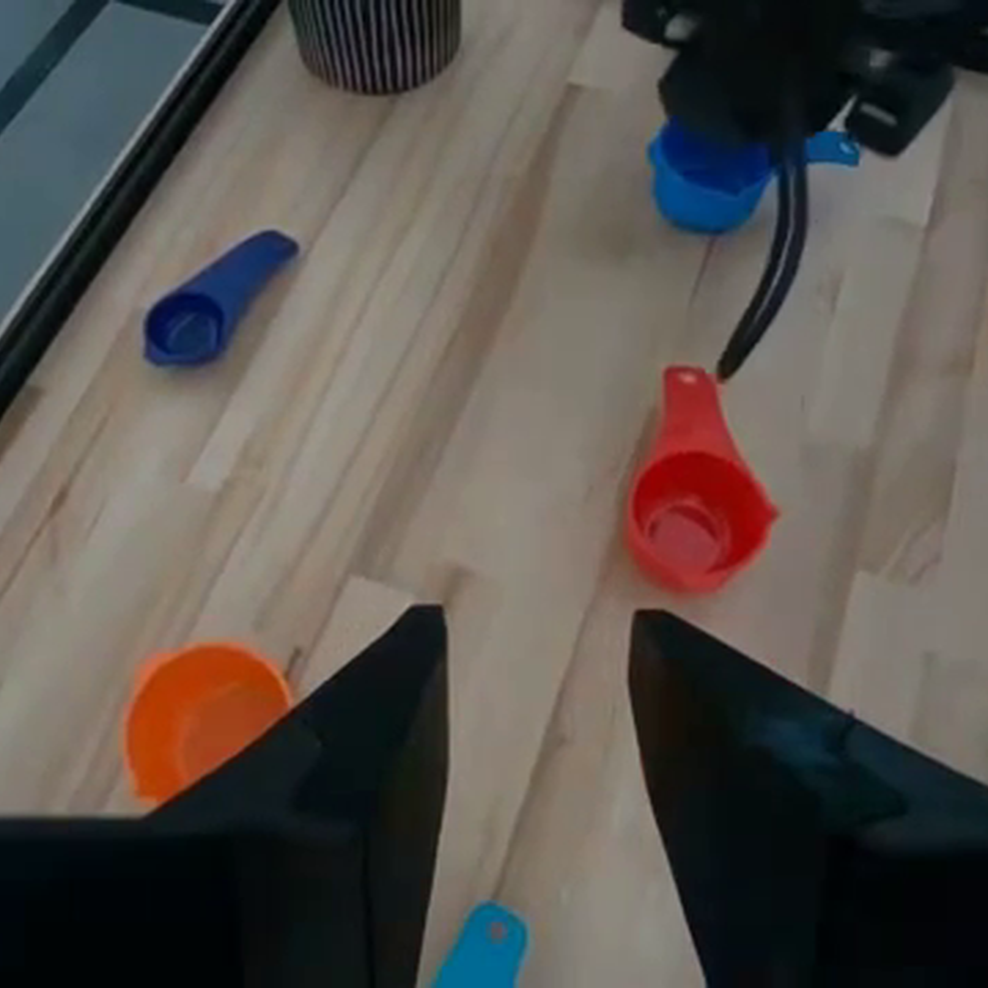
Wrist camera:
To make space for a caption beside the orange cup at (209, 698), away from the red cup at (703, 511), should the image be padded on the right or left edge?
left

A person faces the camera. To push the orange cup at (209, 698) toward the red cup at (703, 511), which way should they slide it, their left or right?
left

